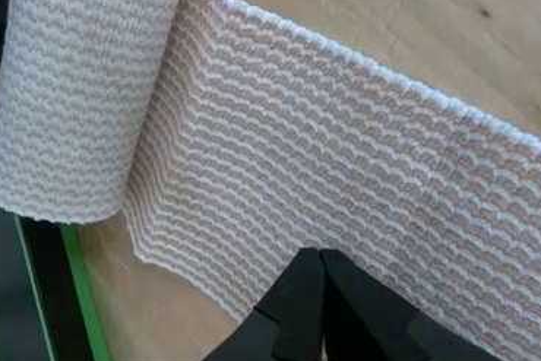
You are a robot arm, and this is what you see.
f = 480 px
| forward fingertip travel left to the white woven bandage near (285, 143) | 0.4 inches |
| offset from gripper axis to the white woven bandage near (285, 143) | 0.3 inches left, 1.1 inches up |
